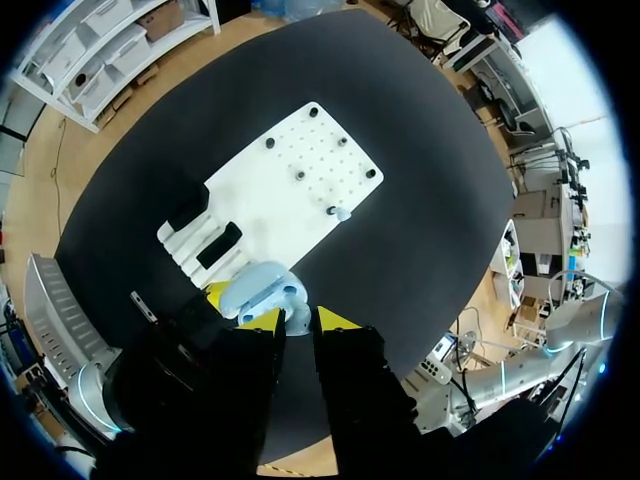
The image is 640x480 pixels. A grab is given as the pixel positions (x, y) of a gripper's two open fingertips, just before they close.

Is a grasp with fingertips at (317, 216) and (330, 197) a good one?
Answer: No

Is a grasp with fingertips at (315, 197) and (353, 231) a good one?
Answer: Yes

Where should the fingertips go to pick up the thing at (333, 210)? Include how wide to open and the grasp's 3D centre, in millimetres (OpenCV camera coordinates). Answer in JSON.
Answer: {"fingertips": [[324, 221], [346, 205]], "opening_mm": 37, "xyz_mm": [36, -26, 268]}

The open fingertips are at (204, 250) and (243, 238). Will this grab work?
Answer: No

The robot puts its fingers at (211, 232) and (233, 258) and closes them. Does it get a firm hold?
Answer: Yes

